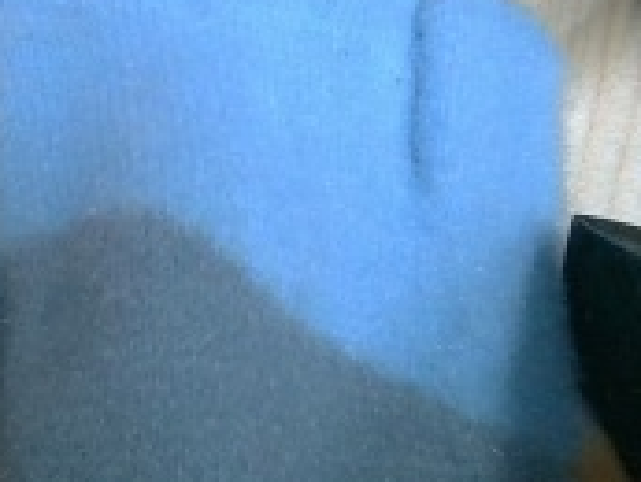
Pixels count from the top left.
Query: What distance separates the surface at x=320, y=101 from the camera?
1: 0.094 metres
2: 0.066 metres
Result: 1: 0.094 metres
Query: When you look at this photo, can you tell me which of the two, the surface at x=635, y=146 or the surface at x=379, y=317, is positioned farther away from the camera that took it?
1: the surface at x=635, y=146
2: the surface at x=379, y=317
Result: 1: the surface at x=635, y=146
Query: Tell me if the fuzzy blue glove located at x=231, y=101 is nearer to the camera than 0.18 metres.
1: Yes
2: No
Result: 1: Yes
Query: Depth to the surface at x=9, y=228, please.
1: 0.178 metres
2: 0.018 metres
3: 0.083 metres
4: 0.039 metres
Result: 3: 0.083 metres
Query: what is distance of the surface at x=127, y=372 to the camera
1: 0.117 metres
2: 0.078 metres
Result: 2: 0.078 metres
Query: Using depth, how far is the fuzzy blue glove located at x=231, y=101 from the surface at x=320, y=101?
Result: 0.011 metres.
